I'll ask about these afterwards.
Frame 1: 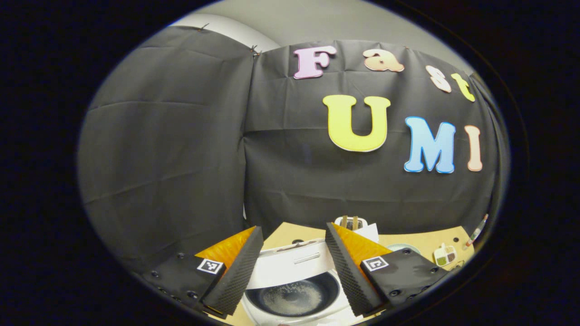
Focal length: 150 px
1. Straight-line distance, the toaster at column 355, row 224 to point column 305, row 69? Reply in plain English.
I'd say 40.3in.
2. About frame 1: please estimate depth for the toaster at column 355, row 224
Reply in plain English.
About 17.9in.
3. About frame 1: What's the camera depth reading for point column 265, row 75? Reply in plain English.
I'd say 35.5in.
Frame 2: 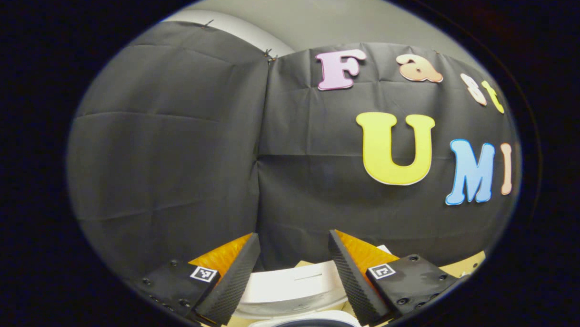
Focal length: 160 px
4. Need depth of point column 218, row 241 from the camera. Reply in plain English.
I'd estimate 24.5in.
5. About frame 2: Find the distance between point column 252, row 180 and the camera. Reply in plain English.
Looks like 33.7in.
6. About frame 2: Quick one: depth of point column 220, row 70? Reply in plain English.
Its depth is about 24.1in.
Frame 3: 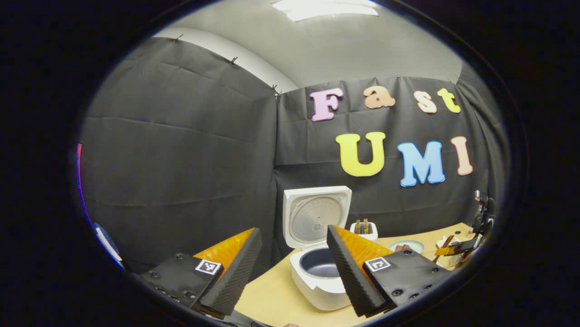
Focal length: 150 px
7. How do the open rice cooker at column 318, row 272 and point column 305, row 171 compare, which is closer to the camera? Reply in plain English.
the open rice cooker at column 318, row 272
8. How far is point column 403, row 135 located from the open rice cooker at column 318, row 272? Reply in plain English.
Somewhere around 40.9in.
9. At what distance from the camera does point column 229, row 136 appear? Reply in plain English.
Looks like 34.6in.
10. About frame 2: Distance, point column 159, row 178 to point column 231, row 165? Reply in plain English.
~15.0in
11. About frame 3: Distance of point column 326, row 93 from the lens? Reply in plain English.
Somewhere near 45.0in.
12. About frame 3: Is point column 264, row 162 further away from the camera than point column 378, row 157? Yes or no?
yes
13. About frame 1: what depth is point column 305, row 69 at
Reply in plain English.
Close to 29.7in.
